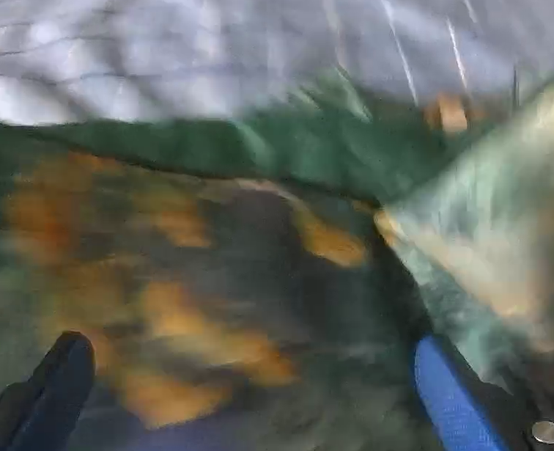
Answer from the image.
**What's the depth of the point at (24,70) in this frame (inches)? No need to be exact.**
about 11 in

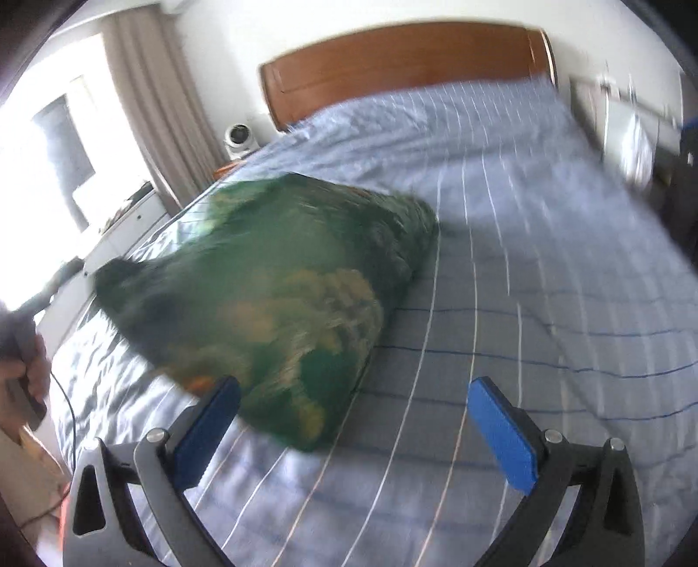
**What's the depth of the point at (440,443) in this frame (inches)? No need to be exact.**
about 6 in

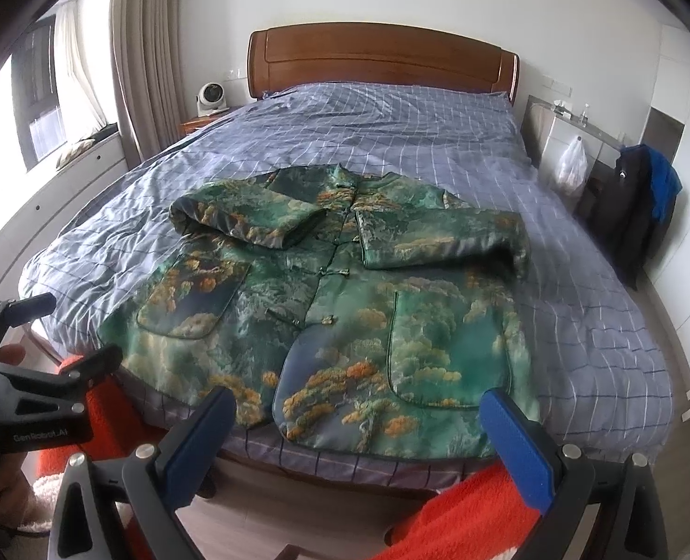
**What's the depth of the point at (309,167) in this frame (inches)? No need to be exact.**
about 25 in

